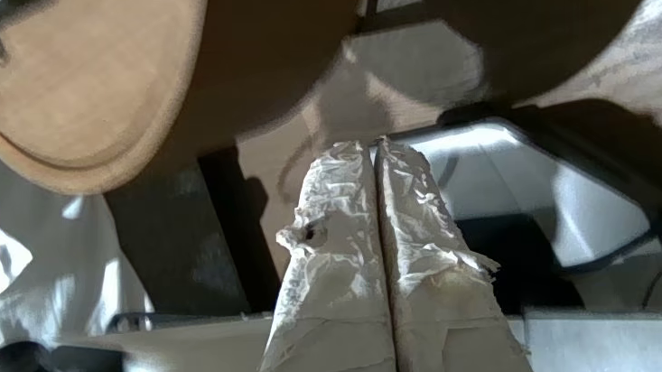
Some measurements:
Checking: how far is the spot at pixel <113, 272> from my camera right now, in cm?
90.3 cm
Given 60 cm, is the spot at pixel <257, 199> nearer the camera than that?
No
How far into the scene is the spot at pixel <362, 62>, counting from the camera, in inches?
38.2 in
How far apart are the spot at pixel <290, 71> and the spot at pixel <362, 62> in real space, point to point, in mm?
602 mm
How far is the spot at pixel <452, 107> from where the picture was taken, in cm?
90.7 cm
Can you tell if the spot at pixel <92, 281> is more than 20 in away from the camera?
Yes
